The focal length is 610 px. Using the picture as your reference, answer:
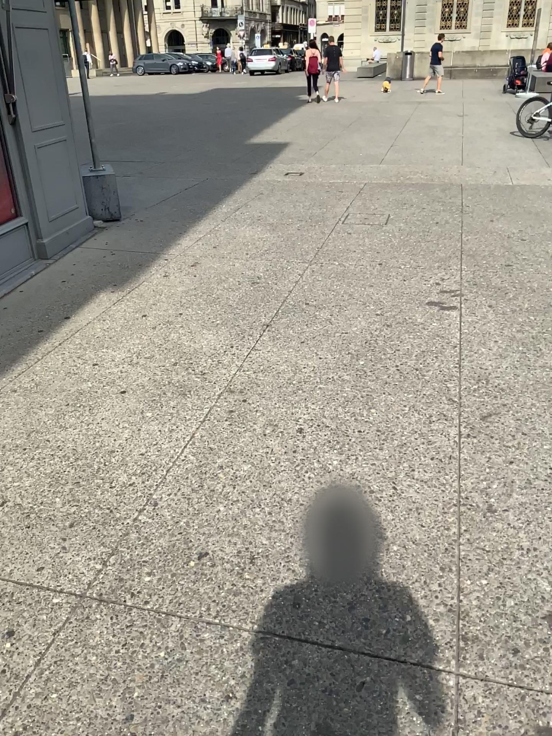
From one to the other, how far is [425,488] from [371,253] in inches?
109

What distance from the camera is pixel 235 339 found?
11.6ft

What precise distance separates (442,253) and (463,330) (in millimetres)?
1344

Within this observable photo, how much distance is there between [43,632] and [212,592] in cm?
50

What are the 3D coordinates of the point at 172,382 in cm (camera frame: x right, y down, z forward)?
(-52, 11, 311)

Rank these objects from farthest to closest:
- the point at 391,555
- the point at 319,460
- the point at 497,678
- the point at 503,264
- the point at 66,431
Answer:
1. the point at 503,264
2. the point at 66,431
3. the point at 319,460
4. the point at 391,555
5. the point at 497,678

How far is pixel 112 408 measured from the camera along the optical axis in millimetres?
2902

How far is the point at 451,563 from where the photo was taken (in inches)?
77.3

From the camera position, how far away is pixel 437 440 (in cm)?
258

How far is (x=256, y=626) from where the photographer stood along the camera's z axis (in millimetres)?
1780

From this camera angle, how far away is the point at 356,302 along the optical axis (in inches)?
156

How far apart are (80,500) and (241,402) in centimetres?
90

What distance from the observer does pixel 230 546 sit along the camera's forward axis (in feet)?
6.81

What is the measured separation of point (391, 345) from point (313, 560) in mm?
1652

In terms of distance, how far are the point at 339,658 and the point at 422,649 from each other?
23cm

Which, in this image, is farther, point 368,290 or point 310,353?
point 368,290

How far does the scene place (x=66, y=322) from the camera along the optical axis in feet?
12.7

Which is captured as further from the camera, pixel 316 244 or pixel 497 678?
pixel 316 244

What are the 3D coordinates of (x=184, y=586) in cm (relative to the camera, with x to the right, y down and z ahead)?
(-29, 71, 192)

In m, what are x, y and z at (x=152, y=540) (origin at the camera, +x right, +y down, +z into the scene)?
(-0.42, 0.62, 2.11)

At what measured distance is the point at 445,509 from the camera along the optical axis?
7.21 feet

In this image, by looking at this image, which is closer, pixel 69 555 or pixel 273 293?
pixel 69 555

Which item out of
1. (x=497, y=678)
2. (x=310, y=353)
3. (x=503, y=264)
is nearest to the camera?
(x=497, y=678)
